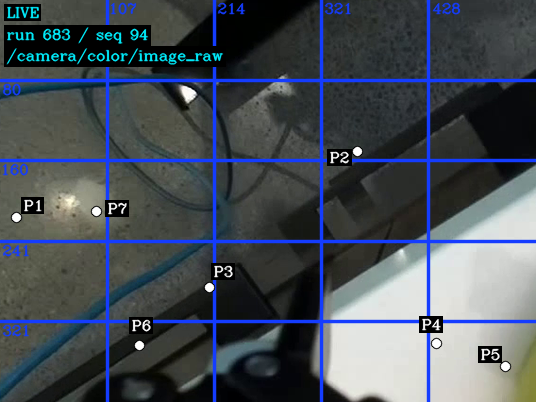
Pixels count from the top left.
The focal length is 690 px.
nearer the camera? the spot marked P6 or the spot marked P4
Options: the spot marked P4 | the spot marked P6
the spot marked P4
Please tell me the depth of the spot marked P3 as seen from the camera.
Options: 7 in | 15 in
15 in
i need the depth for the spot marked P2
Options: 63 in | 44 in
44 in
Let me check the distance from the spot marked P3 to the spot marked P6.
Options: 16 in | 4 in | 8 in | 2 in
2 in
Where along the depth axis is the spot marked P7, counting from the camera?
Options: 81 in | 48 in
48 in
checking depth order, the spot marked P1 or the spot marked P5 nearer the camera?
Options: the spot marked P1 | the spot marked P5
the spot marked P5
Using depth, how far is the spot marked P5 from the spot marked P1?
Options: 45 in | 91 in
45 in
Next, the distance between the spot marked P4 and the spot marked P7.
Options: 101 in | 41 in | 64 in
41 in
